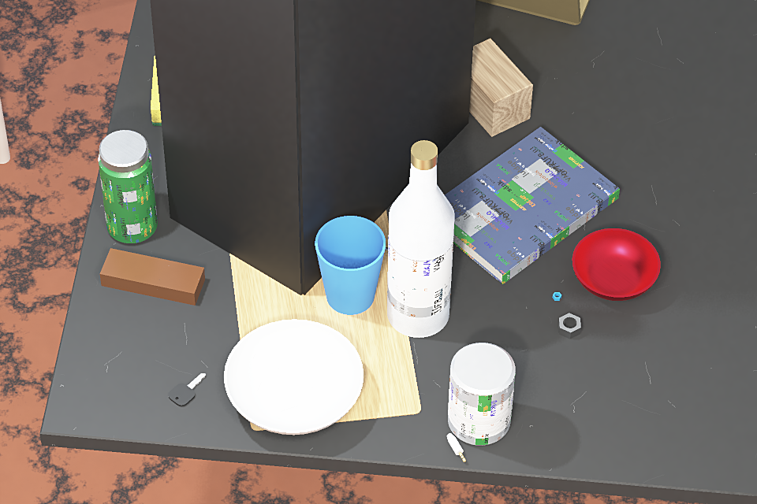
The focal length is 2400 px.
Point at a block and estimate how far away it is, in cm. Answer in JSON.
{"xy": [152, 276], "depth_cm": 291.9}
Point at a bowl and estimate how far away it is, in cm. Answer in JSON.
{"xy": [616, 264], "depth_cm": 296.3}
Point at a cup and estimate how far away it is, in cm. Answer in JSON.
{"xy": [350, 262], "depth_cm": 292.8}
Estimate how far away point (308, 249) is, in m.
2.874
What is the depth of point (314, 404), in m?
2.826
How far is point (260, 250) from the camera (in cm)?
292.0
